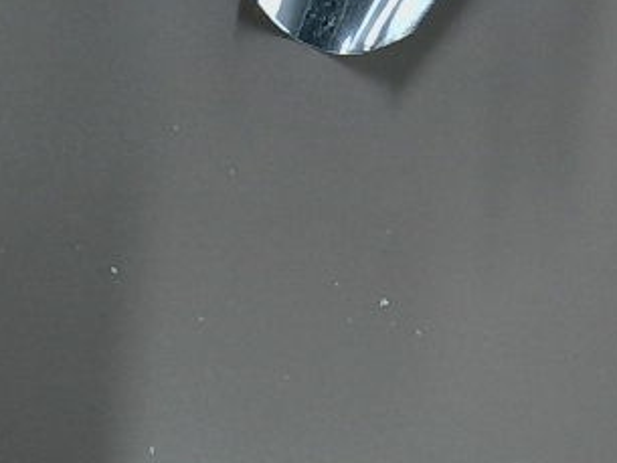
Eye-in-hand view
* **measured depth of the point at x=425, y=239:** 35.7 centimeters.
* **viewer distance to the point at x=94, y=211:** 35.2 centimeters.
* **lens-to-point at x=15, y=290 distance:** 34.9 centimeters.
